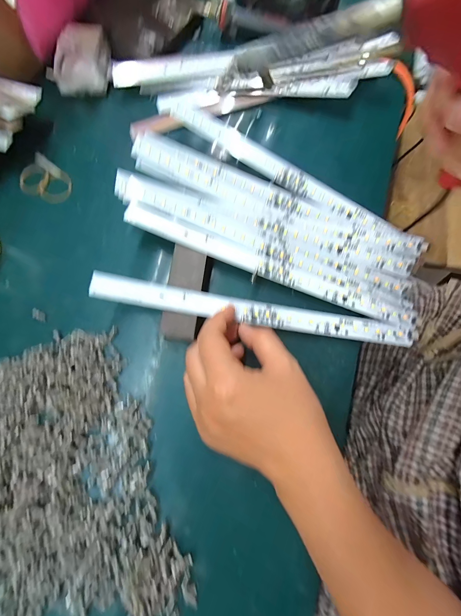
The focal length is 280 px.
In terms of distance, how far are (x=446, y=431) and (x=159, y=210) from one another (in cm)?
32.3

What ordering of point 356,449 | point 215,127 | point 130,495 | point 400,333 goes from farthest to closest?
point 356,449 > point 215,127 > point 400,333 > point 130,495

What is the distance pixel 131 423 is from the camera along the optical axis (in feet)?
0.77

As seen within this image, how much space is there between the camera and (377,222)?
0.27 meters

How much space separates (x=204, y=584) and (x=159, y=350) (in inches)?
7.14

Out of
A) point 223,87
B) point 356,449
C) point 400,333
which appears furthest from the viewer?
point 356,449

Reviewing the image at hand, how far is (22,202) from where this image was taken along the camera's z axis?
29.7cm

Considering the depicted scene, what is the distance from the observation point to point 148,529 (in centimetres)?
21.6

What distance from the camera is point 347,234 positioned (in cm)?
26.5

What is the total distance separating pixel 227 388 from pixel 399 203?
544 mm

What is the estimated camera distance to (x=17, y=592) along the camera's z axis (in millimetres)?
206

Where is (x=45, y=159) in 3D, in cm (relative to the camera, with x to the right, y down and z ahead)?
(-20.5, -16.3, 30.6)

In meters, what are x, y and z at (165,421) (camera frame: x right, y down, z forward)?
(-0.057, 0.098, 0.239)

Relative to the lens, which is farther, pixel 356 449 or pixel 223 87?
pixel 356 449

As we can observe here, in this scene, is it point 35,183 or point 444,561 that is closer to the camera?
point 444,561

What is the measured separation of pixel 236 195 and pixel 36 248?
0.21 meters

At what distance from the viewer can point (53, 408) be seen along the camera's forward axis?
0.757 feet

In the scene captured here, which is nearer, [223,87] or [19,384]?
[19,384]

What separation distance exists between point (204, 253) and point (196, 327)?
0.07 meters

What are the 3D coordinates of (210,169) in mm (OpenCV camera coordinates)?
(-19, -134, 269)

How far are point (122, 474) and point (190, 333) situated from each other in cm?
12.6

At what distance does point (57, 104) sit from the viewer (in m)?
0.33

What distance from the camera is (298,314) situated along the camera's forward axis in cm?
25.0
